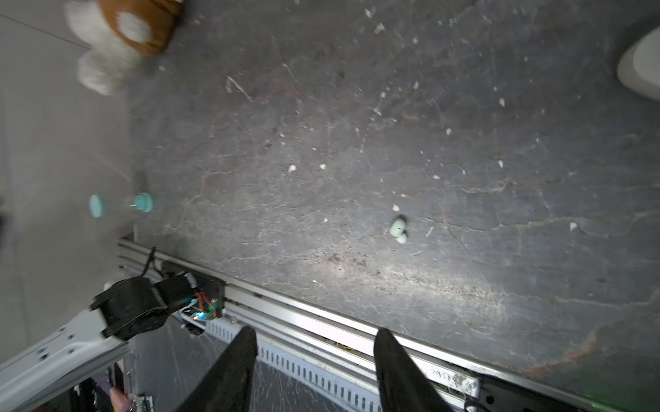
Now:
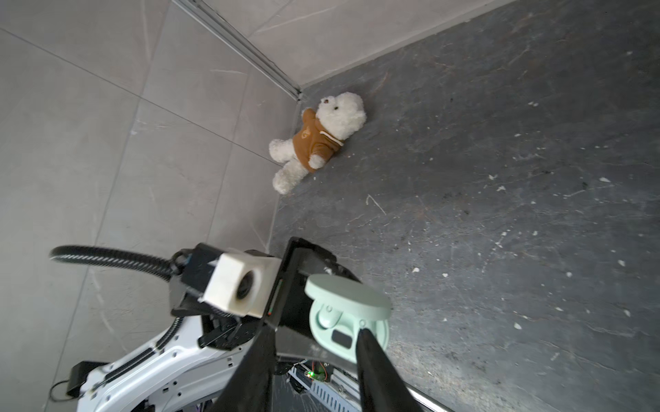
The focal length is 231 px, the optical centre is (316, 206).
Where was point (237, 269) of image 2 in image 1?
moved
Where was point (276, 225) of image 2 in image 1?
[132, 149]
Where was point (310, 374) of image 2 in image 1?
[201, 314]
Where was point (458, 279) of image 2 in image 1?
[336, 168]
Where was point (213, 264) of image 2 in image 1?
moved
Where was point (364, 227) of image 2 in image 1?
[230, 126]
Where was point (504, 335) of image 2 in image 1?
[383, 222]
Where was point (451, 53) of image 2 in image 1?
out of view
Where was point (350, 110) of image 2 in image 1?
out of view
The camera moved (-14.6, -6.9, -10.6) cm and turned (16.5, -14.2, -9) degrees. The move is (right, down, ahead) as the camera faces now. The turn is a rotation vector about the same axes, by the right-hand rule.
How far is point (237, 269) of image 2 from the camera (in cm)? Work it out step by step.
In image 1: it moved, so can't triangulate
Estimated depth ≈ 14.9 cm
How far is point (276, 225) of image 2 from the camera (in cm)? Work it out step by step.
In image 1: (132, 149)
Lens distortion: small
Corrected for the turn = (132, 149) rotated by (-16.5, 14.2, 9) degrees = (220, 201)
Disparity in x = 220 − 276 = -56 px
Pixels from centre = 220 − 316 = -96 px
Depth = (focal length × move right − pixels from centre × move ahead) / disparity = (231 × (-14.6) − (-96) × (-10.6)) / (-56) = (-3372.6 − 1017.6) / (-56) = -4390.2 / (-56) = 78.4 cm
